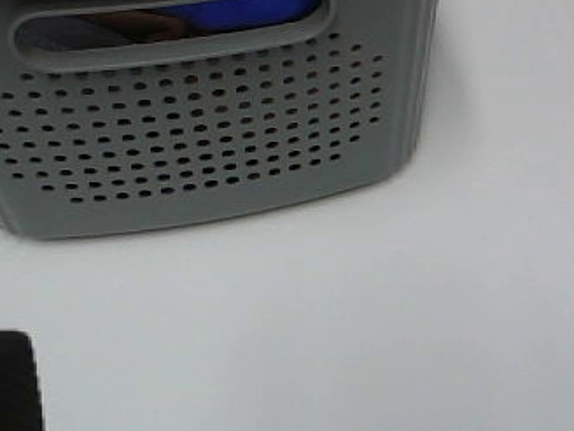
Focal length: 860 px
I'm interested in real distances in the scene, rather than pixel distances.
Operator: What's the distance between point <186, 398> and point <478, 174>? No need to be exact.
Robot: 7 inches
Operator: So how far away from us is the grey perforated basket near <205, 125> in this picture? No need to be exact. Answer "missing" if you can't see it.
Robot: 15 inches
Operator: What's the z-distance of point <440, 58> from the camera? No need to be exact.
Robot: 20 inches
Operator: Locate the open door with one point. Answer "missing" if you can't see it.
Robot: missing
